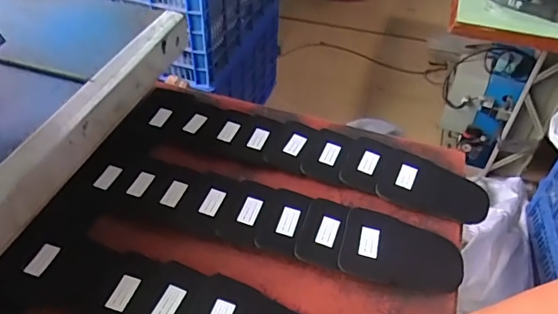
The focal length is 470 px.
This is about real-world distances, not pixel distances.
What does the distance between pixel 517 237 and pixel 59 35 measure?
1171mm

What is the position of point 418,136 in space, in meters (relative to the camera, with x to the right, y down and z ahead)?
(0.608, -0.090, 2.034)

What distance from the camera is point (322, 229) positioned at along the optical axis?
0.56 meters

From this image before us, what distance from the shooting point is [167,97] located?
2.411 ft

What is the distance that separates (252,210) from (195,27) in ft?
2.69

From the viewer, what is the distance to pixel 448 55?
2156 millimetres

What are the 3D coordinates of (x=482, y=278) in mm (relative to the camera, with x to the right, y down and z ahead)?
(487, 290, 1117)

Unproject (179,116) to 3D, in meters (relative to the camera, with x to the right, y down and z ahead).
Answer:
(-0.149, -0.061, 0.703)

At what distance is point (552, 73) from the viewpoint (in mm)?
1338

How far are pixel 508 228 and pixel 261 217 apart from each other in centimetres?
95.3

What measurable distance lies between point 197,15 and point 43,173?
84.8cm

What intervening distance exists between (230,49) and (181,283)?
1.13 m

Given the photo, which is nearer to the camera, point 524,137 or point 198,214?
point 198,214

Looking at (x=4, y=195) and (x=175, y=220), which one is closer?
(x=4, y=195)

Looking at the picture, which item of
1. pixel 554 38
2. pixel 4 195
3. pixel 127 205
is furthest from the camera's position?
pixel 554 38

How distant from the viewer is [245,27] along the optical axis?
1.60 m

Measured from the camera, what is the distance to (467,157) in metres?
1.65

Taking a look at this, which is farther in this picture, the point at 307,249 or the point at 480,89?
the point at 480,89

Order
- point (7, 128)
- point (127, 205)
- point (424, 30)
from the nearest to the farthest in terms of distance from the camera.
1. point (7, 128)
2. point (127, 205)
3. point (424, 30)

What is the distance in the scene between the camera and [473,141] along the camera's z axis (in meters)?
1.62

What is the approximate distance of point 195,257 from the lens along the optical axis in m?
0.53

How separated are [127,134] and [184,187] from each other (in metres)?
0.14

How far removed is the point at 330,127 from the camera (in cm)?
69.1
